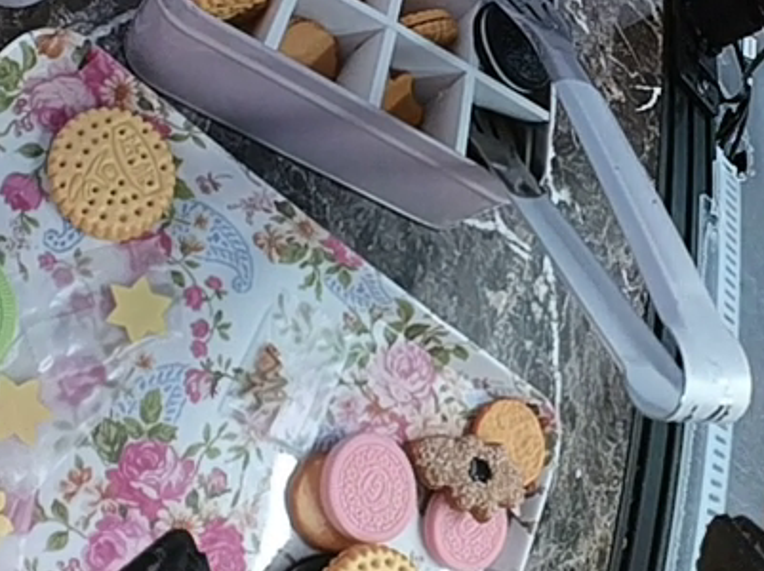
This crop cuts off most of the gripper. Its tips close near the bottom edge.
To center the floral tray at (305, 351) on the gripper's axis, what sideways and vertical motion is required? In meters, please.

0.057 m to the left; 0.060 m down

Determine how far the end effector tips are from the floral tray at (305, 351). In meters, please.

0.166 m

